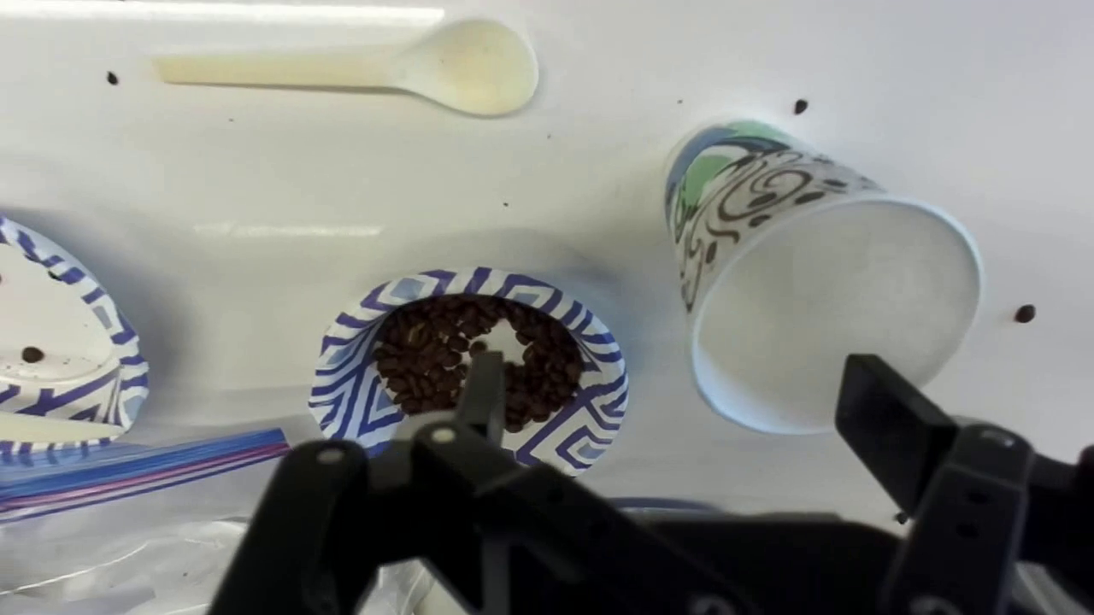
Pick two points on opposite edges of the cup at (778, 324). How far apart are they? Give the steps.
True span: about 8.3 cm
Endpoints: (731, 420), (855, 171)
Apparent span = sqrt((855 - 731)^2 + (420 - 171)^2) = 278 px
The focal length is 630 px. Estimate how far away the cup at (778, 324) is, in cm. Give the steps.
Distance from the camera = focal length * true span / apparent span = 630 * 8.3 / 278 = 18.8 cm
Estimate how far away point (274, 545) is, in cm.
8.7
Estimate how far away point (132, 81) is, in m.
0.245
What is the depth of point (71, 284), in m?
0.253
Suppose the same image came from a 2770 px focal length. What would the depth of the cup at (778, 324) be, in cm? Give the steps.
Distance from the camera = focal length * true span / apparent span = 2770 * 8.3 / 278 = 82.7 cm
